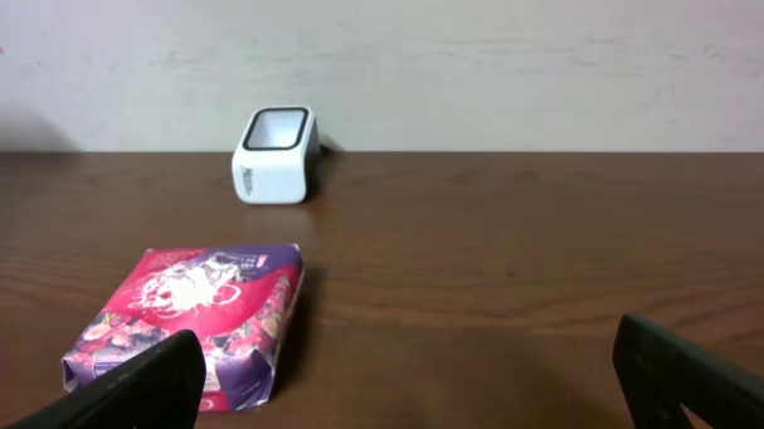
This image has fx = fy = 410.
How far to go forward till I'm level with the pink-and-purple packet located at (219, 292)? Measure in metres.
Roughly 0.160 m ahead of the tips.
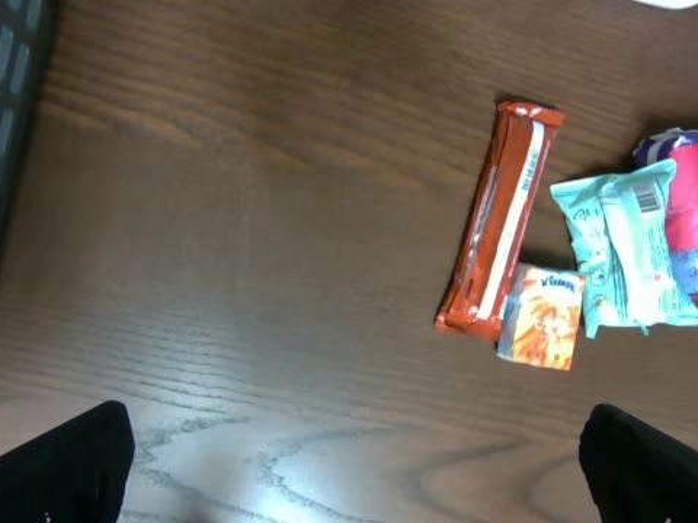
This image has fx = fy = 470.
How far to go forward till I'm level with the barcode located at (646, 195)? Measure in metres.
Roughly 0.253 m ahead of the tips.
